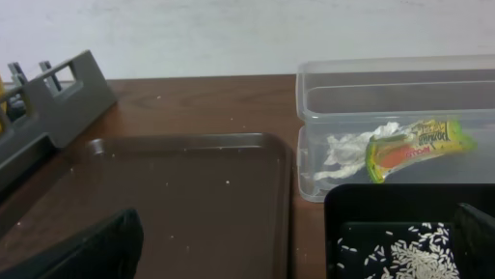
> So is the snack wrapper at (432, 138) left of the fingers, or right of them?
Right
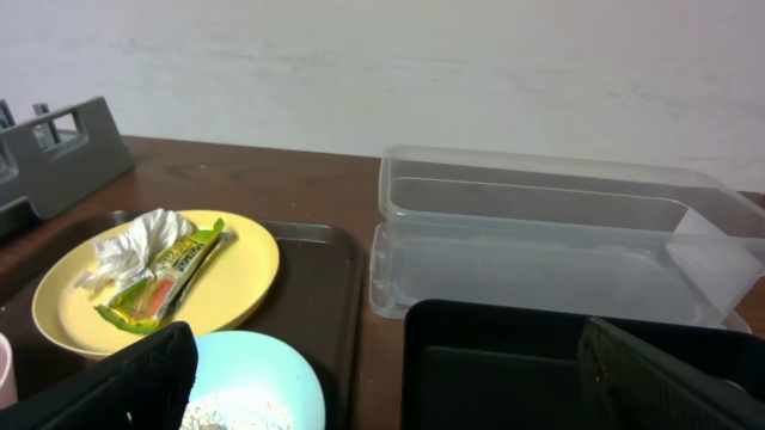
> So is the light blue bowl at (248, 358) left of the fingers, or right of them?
Left
